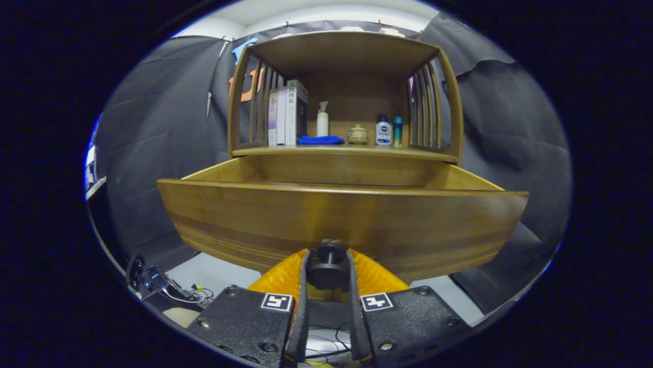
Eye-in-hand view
How far is it from the slim teal bottle @ (397, 131) over to the small lidded jar @ (357, 134)? Answer: Approx. 0.178 m
Who's farther from the camera here, the slim teal bottle @ (397, 131) or the point at (221, 115)? Answer: The point at (221, 115)
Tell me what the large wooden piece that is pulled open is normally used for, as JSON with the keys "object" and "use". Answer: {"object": "drawer", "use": "storing things inside a piece of furniture"}
The countertop @ (342, 151) further away than the wooden drawer @ (342, 214)? Answer: Yes
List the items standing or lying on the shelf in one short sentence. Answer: The shelf holds some upright books or boxes, a white pump bottle, a blue cloth-like item, a small jar, a white and blue bottle and a slim teal bottle.
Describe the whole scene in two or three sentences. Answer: A gripper with black and orange parts is in front of a piece of wooden furniture with slatted sides. Dark fabric hangs around the area, and some cables and equipment are on the floor to the left.
Tell me the distance from the viewpoint to the white spray bottle @ (322, 120). Answer: Approx. 0.571 m
